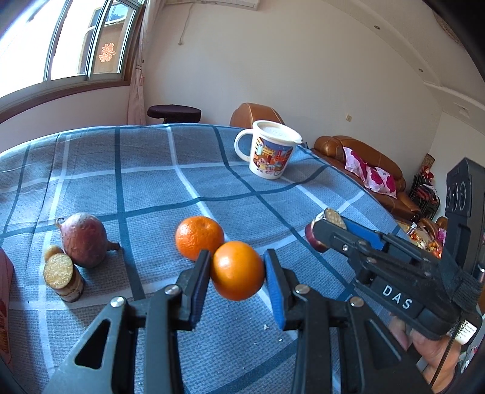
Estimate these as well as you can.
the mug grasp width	10.9 cm
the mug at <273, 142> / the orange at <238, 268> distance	26.3 cm
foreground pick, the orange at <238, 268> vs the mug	the orange
